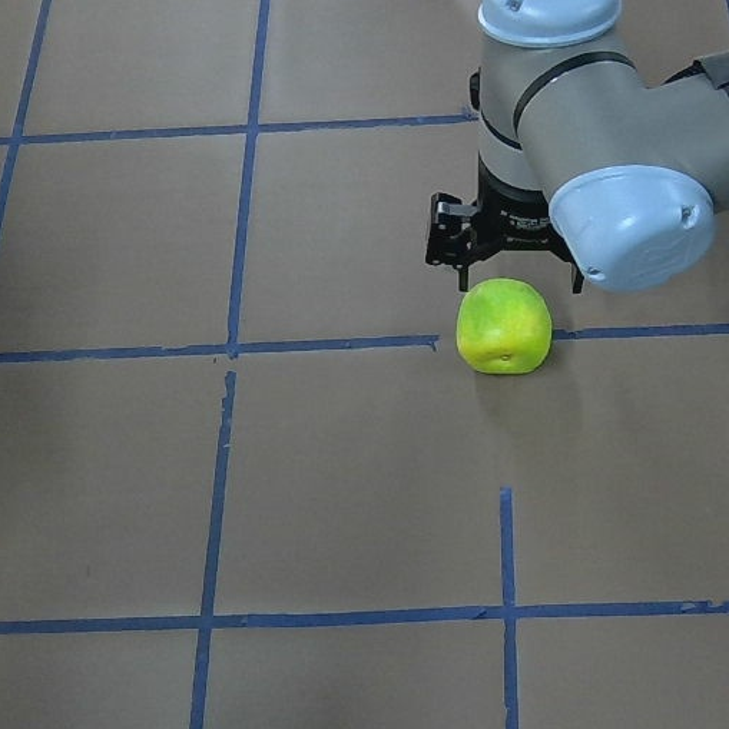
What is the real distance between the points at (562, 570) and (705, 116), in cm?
41.4
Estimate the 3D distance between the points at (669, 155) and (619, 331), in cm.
38.4
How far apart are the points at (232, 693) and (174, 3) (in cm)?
71.6
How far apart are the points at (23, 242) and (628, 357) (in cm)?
57.9
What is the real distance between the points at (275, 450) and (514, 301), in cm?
24.1
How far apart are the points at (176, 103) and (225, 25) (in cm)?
10.6
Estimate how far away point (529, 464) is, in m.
0.832
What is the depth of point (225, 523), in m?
0.829
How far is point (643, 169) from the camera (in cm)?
49.4
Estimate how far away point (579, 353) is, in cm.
87.4
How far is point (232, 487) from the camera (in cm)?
84.0
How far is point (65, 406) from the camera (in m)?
0.879
